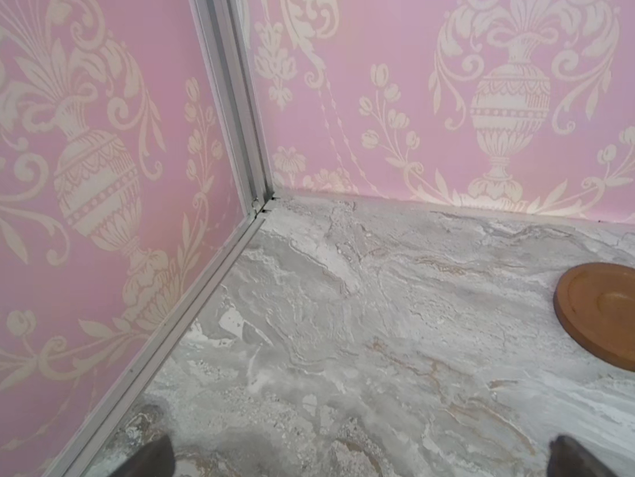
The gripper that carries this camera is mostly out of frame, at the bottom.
Q1. Along the approach vector, what's the offset from the TCP to the brown disc coaster located at (623, 313)?
A1. 21.0 centimetres

Q2. Should the end effector go left or right so it's aligned with the brown disc coaster located at (623, 313)?
A2. Right

